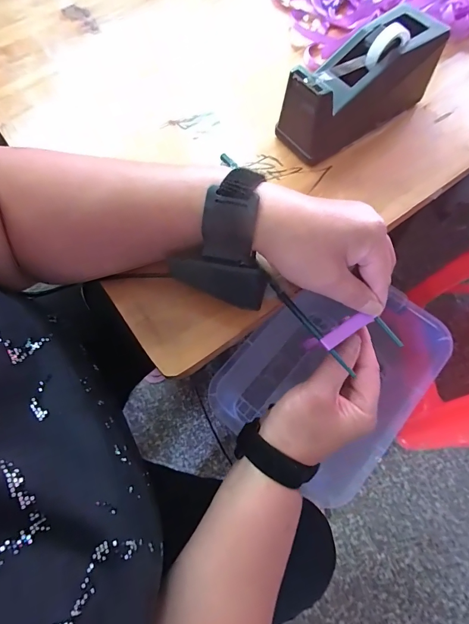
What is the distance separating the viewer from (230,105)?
48.7 centimetres

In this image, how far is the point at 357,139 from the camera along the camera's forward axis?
0.337 metres

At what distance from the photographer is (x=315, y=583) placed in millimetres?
431

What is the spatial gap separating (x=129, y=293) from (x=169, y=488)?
0.333 meters

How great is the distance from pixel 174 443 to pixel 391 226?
80.8 centimetres

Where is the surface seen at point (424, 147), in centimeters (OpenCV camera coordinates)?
(18.7, -16.3, 33.6)

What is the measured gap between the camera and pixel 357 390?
27.1cm

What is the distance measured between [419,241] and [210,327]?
97.3 cm

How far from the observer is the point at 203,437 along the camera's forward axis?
0.920 meters

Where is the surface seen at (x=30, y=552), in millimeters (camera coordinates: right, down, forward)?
(-104, 122, 172)

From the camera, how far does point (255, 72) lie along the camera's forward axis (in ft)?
1.520

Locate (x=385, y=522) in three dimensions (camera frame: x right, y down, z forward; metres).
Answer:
(0.364, 0.508, 0.820)

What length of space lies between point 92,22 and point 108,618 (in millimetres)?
612

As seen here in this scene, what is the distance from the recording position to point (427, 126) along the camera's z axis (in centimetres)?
34.5

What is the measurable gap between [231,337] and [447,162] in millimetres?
270

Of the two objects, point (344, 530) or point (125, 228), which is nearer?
point (125, 228)

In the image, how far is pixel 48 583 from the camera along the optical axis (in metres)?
0.169

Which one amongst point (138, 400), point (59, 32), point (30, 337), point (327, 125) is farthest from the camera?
point (138, 400)

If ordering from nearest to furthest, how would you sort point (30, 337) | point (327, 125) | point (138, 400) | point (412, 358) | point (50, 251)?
point (30, 337) < point (50, 251) < point (327, 125) < point (412, 358) < point (138, 400)

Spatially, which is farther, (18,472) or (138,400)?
(138,400)

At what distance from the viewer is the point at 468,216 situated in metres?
1.108

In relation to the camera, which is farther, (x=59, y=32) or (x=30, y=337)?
(x=59, y=32)

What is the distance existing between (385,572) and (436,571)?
0.115 m
